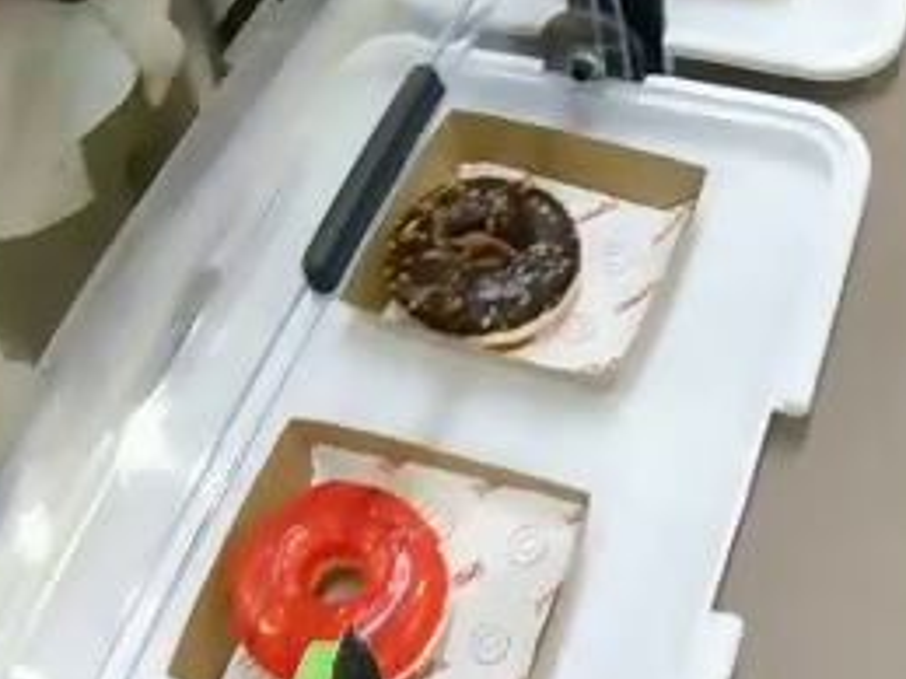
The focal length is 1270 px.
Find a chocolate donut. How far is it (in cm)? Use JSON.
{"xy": [484, 260], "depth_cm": 59.3}
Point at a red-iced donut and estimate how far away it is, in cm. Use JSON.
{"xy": [344, 558], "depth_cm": 50.5}
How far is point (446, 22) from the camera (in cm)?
45.5
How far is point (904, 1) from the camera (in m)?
0.691
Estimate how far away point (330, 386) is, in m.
0.588
